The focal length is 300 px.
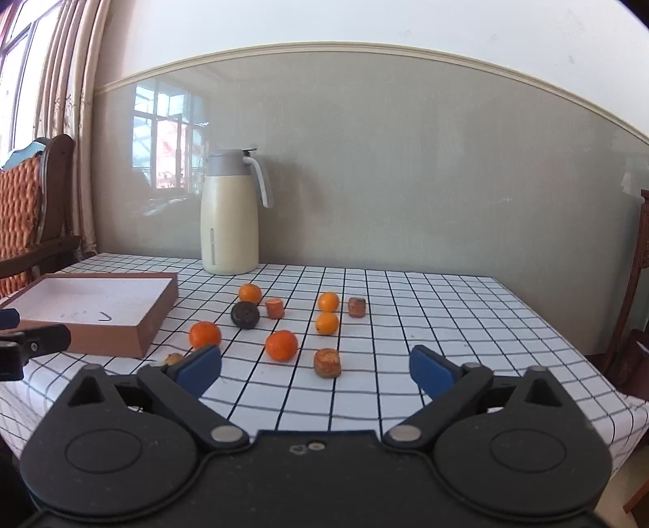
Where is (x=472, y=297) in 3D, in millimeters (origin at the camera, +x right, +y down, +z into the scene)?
(315, 43, 555)

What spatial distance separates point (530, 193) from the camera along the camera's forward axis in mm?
623

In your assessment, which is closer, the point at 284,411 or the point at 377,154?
the point at 284,411

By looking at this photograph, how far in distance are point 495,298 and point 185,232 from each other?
78.4 centimetres

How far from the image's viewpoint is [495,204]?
2.128 ft

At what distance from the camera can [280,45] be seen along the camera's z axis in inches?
23.41

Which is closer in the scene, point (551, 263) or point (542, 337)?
point (542, 337)

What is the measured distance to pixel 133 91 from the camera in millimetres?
663

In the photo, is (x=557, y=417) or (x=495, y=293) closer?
(x=557, y=417)

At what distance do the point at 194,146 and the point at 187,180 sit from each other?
0.10 m

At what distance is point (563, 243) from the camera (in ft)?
2.11

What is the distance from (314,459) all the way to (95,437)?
1.85 inches

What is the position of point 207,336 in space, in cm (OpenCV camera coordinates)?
(-13.3, 7.3, 34.7)

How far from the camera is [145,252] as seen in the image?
0.81 m

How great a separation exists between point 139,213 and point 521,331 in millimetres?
984

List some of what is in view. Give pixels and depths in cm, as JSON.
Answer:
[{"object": "brown ridged fruit", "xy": [327, 362], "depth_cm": 32.0}, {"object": "dark round fruit", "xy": [246, 315], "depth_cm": 42.0}]

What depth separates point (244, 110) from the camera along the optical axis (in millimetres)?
660

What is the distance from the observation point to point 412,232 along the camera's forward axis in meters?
0.70
